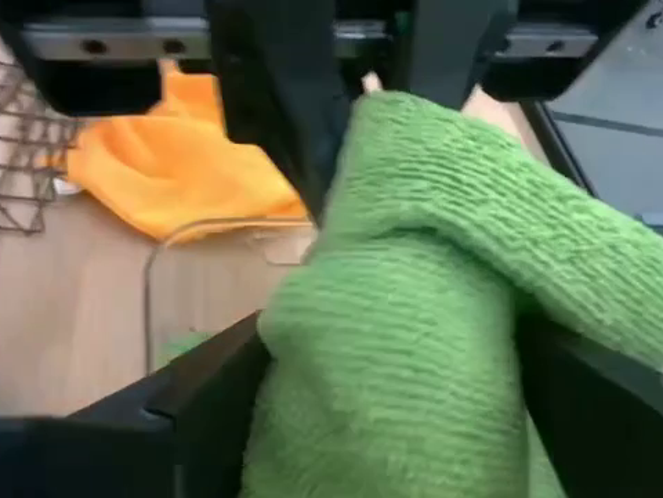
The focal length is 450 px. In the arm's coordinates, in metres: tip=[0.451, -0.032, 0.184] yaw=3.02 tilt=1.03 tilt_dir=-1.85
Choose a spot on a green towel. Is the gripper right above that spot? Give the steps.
Green towel: at (467, 240)
Where the gripper would land: (401, 327)
Offset right in the image ≈ 0.000 m
Offset up in the image ≈ -0.001 m
Image right, in the arm's axes = (cos(yaw), sin(yaw)) = (cos(3.02), sin(3.02)) = (-0.993, 0.121)
Image up, in the arm's axes = (-sin(yaw), cos(yaw)) = (-0.121, -0.993)
Move = offset right × image right + offset up × image up = 0.000 × (-0.993, 0.121) + (-0.001) × (-0.121, -0.993) = (0.000, 0.001) m
Goal = tip + move = (0.451, -0.032) + (0.000, 0.001) = (0.451, -0.031) m
Distance to move = √(0.000² + 0.001²) = 0.001 m
Lined up (within 0.02 m)? 0.001 < 0.02, so yes
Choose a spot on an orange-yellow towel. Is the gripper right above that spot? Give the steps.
Orange-yellow towel: at (156, 161)
Where the gripper would land: (401, 327)
Offset right in the image ≈ -0.121 m
Offset up in the image ≈ 0.195 m
Image right, in the arm's axes = (cos(yaw), sin(yaw)) = (cos(3.02), sin(3.02)) = (-0.993, 0.121)
Image up, in the arm's axes = (-sin(yaw), cos(yaw)) = (-0.121, -0.993)
Move = offset right × image right + offset up × image up = -0.121 × (-0.993, 0.121) + 0.195 × (-0.121, -0.993) = (0.097, -0.208) m
Goal = tip + move = (0.451, -0.032) + (0.097, -0.208) = (0.548, -0.240) m
Distance to move = √(0.097² + (-0.208)²) = 0.230 m
Lined up (within 0.02 m)? 0.230 ≥ 0.02, so no
